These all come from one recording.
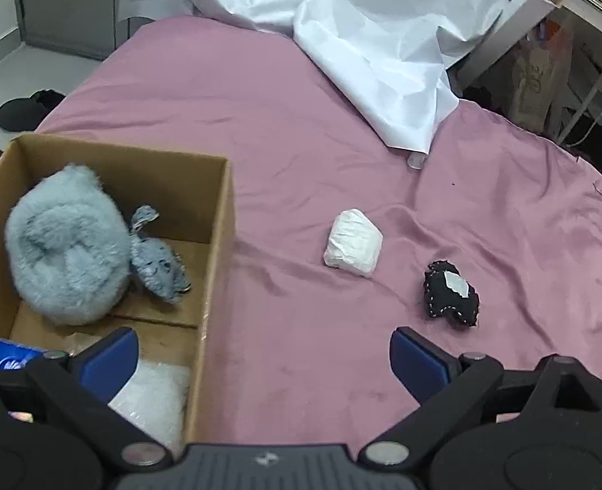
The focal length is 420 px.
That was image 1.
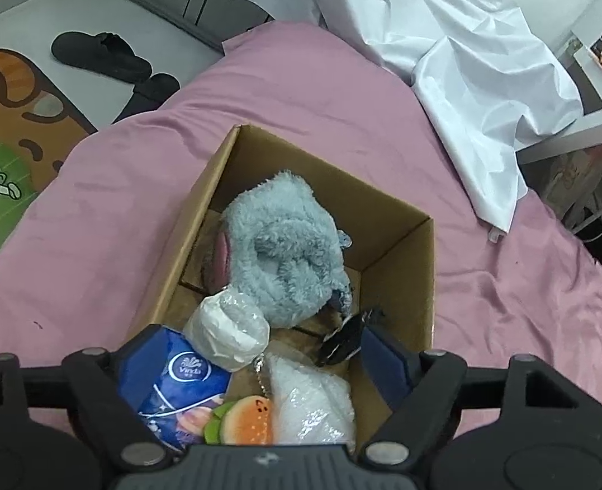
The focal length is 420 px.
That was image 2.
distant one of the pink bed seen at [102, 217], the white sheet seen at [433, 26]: The white sheet.
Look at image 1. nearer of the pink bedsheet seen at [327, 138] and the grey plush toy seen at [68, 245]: The grey plush toy.
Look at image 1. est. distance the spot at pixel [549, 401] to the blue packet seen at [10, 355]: 0.273 metres.
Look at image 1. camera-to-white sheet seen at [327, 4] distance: 0.538 metres.
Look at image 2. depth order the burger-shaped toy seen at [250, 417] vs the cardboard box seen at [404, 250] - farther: The cardboard box.
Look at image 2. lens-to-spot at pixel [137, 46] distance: 1.053 metres.
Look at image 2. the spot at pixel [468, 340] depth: 0.383 metres.
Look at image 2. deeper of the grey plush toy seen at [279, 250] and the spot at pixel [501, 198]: The spot at pixel [501, 198].
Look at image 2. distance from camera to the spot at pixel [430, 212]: 0.453 metres.
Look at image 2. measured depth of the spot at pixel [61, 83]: 0.857 metres.
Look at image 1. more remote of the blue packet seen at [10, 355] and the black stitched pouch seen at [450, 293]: The black stitched pouch.
